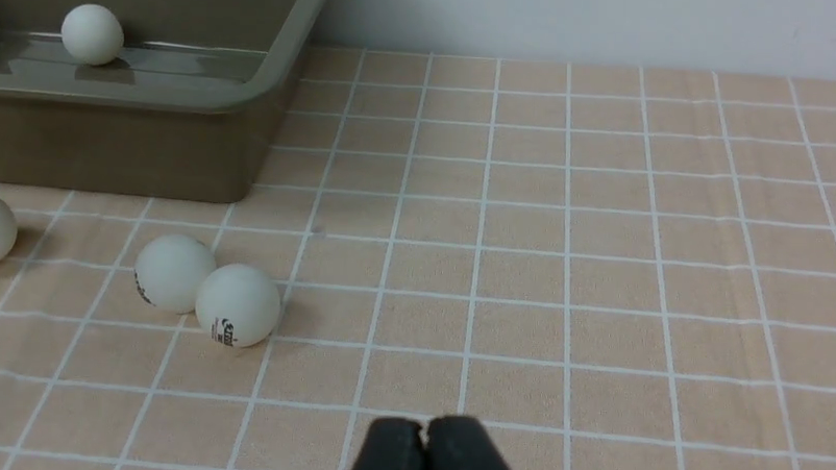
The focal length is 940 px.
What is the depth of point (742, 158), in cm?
56.4
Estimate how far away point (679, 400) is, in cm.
43.2
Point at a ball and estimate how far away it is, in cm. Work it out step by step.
Pixel: (236, 294)
Endpoints: (208, 275), (267, 334)
Size in the image = sqrt((267 - 208)^2 + (334 - 275)^2) = 83 px
Real size ≈ 3.9 cm
Distance = focal length * real size / size in the image = 940 * 3.9 / 83 = 44.2 cm
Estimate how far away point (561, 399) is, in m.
0.434
